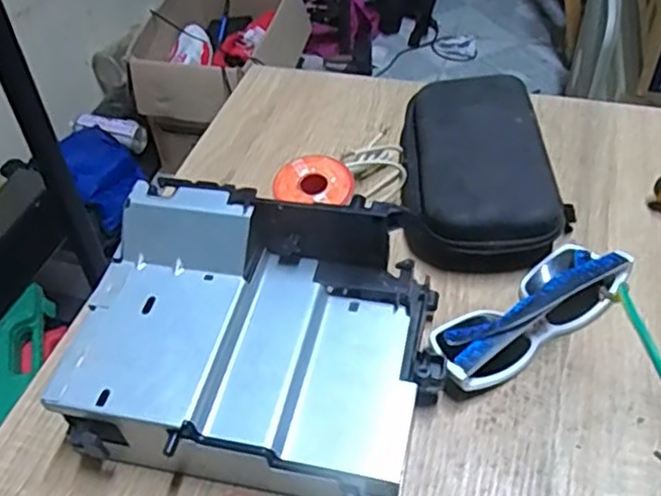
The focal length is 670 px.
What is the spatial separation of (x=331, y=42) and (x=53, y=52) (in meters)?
0.790

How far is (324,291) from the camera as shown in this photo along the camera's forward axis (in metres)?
0.397

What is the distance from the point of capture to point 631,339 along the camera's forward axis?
0.412 meters

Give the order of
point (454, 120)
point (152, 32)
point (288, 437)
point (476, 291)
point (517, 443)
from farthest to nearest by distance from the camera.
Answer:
1. point (152, 32)
2. point (454, 120)
3. point (476, 291)
4. point (517, 443)
5. point (288, 437)

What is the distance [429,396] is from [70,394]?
0.198 meters

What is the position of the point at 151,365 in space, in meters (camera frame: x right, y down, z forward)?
(-0.093, 0.062, 0.349)

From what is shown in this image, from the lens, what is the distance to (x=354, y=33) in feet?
6.100

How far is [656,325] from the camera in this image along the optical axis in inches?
16.38

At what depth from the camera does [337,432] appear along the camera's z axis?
1.125 ft

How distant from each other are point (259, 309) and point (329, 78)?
0.312m

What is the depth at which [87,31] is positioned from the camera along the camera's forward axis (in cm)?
162.4

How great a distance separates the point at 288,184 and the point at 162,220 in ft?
0.303

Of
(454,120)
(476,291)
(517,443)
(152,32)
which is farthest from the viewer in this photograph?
(152,32)

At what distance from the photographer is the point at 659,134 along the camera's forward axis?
0.541 m

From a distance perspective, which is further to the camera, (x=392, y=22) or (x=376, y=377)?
(x=392, y=22)

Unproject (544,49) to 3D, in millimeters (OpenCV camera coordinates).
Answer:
(613, -569, 1914)

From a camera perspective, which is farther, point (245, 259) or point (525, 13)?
point (525, 13)

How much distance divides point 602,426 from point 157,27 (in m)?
1.469

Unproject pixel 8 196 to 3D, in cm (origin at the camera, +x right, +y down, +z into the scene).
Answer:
(-48.0, -7.7, 99.7)

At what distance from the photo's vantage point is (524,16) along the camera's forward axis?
200.5cm

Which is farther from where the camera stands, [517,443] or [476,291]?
[476,291]

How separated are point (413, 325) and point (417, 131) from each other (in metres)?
0.184

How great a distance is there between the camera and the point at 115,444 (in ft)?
1.164
